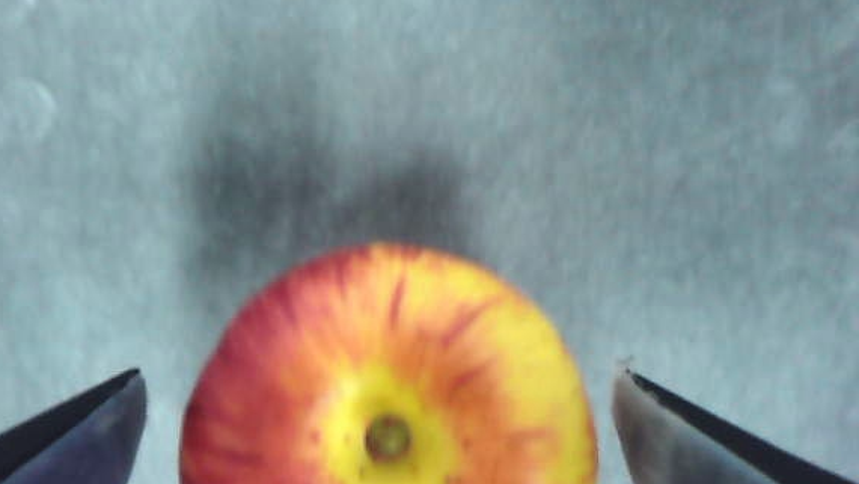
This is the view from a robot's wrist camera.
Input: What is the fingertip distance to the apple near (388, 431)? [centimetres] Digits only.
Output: 2.6
